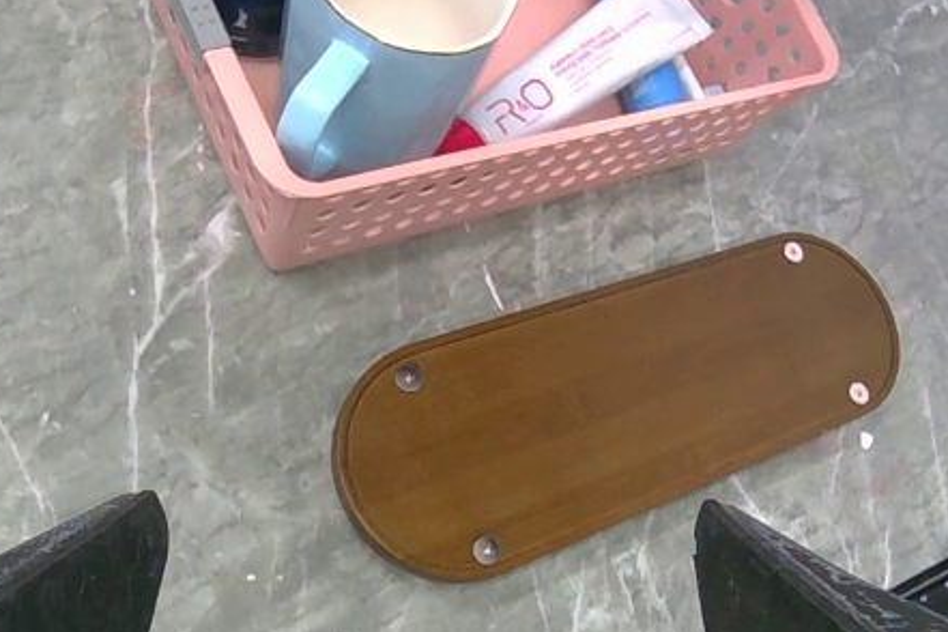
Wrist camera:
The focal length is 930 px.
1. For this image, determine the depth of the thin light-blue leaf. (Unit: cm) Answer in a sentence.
I can't tell, because I don't see any thin light-blue leaf.
